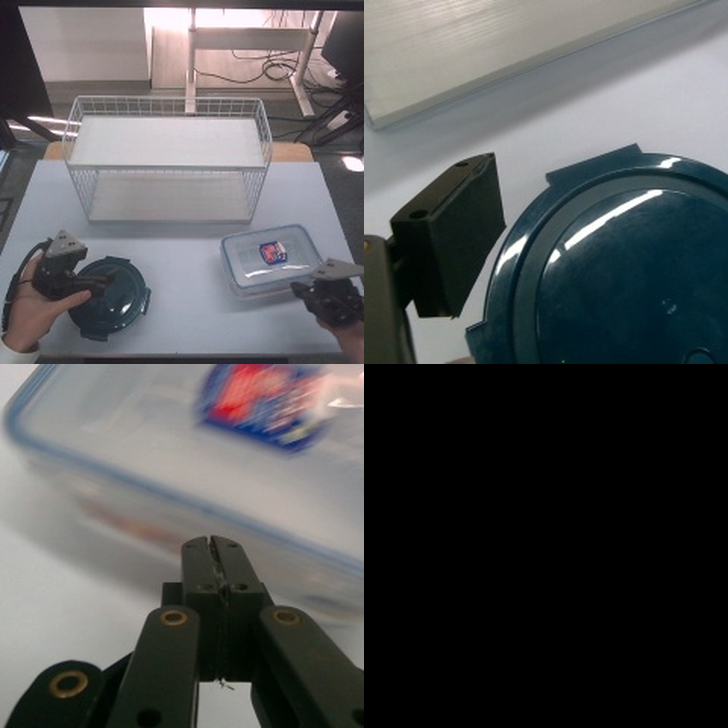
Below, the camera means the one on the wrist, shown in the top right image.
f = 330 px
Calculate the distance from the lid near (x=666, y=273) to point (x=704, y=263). 1.8 centimetres
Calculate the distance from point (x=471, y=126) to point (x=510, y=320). 16.3 centimetres
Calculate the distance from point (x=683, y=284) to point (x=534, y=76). 20.7 centimetres
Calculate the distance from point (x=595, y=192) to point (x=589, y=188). 0.3 centimetres
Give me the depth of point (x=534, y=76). 27.8 centimetres
